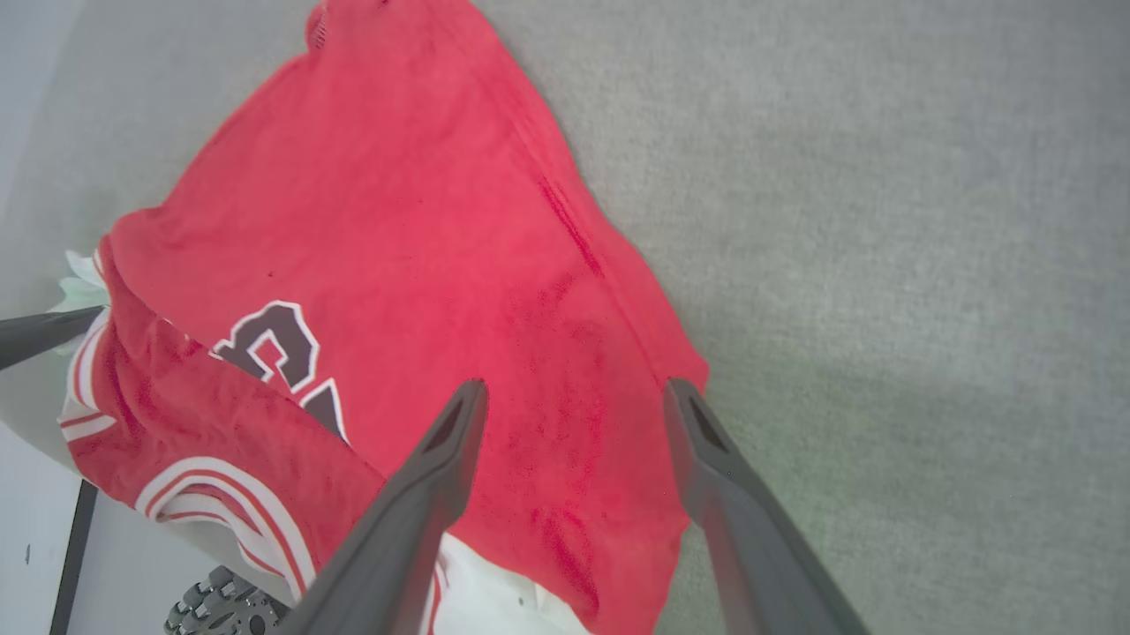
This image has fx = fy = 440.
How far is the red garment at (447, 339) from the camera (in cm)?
19.0
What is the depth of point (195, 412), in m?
0.225
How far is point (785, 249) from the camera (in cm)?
15.9
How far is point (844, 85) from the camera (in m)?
0.164
